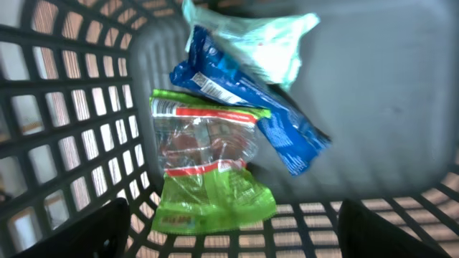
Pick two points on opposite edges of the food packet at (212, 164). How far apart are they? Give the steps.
Actual size ≈ 13.4 cm
Edge pixels: (212, 104), (213, 231)
Apparent size = √((213 − 212)² + (231 − 104)²) = 127 px
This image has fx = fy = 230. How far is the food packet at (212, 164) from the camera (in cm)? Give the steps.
Distance from the camera = focal length × actual size / apparent size = 230 × 13.4 / 127 = 24.3 cm
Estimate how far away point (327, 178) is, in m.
0.292
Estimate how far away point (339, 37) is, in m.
0.258
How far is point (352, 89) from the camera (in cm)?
26.9
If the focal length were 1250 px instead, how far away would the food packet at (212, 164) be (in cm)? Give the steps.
Distance from the camera = focal length × actual size / apparent size = 1250 × 13.4 / 127 = 131.9 cm
